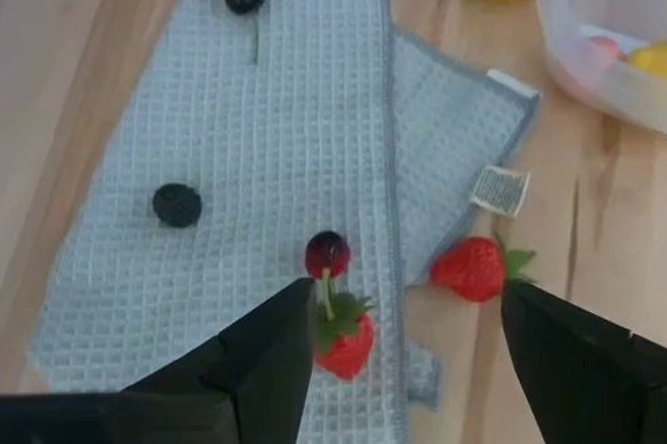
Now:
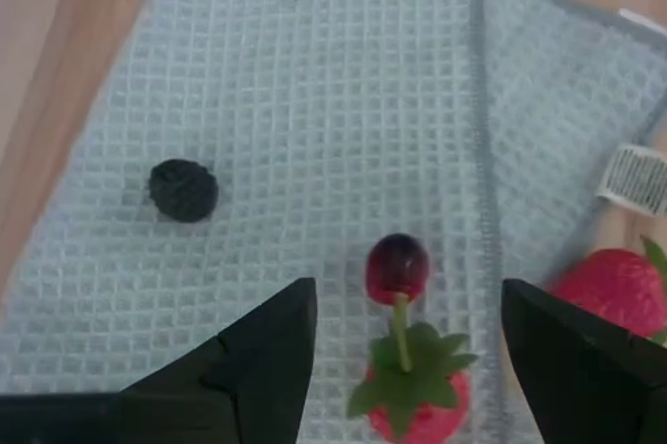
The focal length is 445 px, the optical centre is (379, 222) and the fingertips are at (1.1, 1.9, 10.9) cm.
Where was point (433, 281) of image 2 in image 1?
[353, 263]
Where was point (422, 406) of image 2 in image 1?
[338, 338]
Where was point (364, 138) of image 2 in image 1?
[307, 165]
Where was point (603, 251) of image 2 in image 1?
[467, 239]
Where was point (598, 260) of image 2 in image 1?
[462, 245]
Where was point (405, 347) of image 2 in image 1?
[329, 304]
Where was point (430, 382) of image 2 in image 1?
[345, 324]
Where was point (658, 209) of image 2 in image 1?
[508, 210]
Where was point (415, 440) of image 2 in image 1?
[338, 366]
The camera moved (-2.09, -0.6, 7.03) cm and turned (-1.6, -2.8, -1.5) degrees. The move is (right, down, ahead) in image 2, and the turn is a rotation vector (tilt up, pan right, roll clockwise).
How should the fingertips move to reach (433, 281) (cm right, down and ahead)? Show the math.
Match in image 1: (353, 263)
Lens distortion: small
Without the rotation = (353, 263) rotated by (1.6, 2.8, 1.5) degrees = (374, 250)
Parallax in x = 374 - 433 = -59 px
Pixels from centre = 374 - 379 = -5 px
Depth = (focal length · move right - pixels from centre · move ahead) / parallax = (445 · (-2.09) - (-5) · 7.03) / (-59) = (-930.05 - (-35.15)) / (-59) = -894.9 / (-59) = 15.2 cm
Right of the camera = (x - centre x) · depth / focal length = (433 - 379) · 15.2 / 445 = 1.8 cm
Down from the camera = (y - centre y) · depth / focal length = (281 - 222) · 15.2 / 445 = 2.0 cm
Offset = (right, down, depth) - fingertips = (1.8, 2.0, 15.2) - (1.1, 1.9, 10.9) = (0.7, 0.1, 4.3) cm
If I closed now, would that point be between the fingertips? no
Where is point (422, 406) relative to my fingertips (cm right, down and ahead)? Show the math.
Match in image 1: (338, 338)
Lens distortion: small
Without the rotation = (338, 338) rotated by (1.6, 2.8, 1.5) degrees = (357, 324)
Parallax in y = 324 - 406 = -82 px
Pixels from centre = 324 - 222 = 102 px
Depth = (focal length · move down - pixels from centre · move ahead) / parallax = (445 · (-0.6) - 102 · 7.03) / (-82) = (-267 - 717.06) / (-82) = -984.06 / (-82) = 12.0 cm
Right of the camera = (x - centre x) · depth / focal length = (422 - 379) · 12.0 / 445 = 1.2 cm
Down from the camera = (y - centre y) · depth / focal length = (406 - 222) · 12.0 / 445 = 5.0 cm
Offset = (right, down, depth) - fingertips = (1.2, 5.0, 12.0) - (1.1, 1.9, 10.9) = (0.1, 3.1, 1.1) cm
If I closed now, would that point be between the fingertips? no
